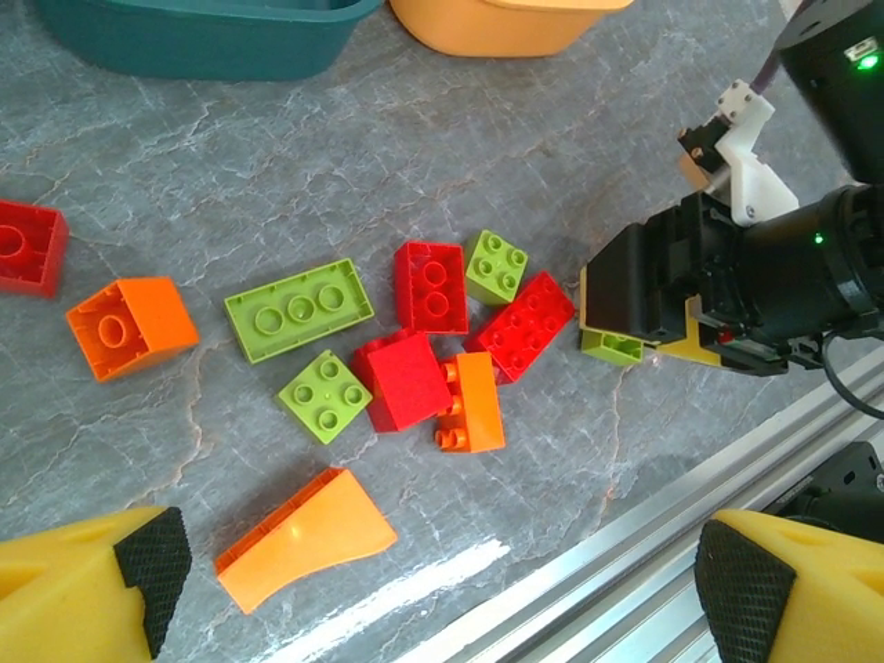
Which way, right or left, should the view swing so the shot moves off the small orange cube located at (130, 328) and onto the red lego located at (520, 332)?
right
A sideways reach starts at the small orange cube located at (130, 328) and ends at the red lego located at (520, 332). Which image direction is that, left or right?
right
